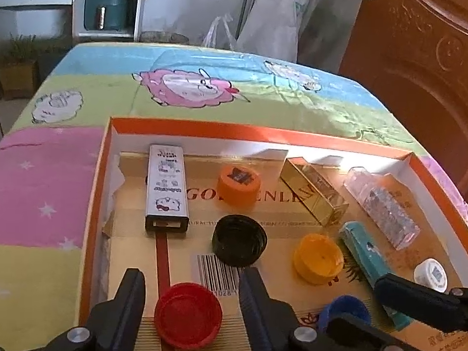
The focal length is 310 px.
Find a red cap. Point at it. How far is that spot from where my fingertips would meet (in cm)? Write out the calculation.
Where the fingertips would meet: at (193, 277), depth ~ 13.1 cm
Red cap: at (187, 315), depth ~ 13.1 cm
Forward = object depth - fingertip depth = 13.1 - 13.1 = 0.0 cm
Right of the fingertips ~ -0.3 cm
Down from the fingertips ~ 1.8 cm
Distance = sqrt(forward**2 + right**2 + down**2) = sqrt(0.0**2 + (-0.3)**2 + 1.8**2) = 1.8 cm
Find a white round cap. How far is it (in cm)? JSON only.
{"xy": [429, 272], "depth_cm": 16.6}
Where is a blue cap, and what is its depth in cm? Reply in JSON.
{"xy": [346, 304], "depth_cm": 14.3}
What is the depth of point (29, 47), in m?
1.43
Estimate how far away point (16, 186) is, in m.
0.19
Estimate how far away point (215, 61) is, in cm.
42.3
